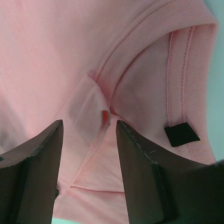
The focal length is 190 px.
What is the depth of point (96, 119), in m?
0.152
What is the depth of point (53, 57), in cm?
16.1
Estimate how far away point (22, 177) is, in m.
0.069
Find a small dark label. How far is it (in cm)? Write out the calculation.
Location: (181, 134)
Edges: (167, 137), (194, 130)
Apparent size = √((194 - 167)² + (137 - 130)²) = 28 px
Physical size ≈ 1.8 cm
Depth = focal length · physical size / apparent size = 190 · 1.8 / 28 = 12.2 cm
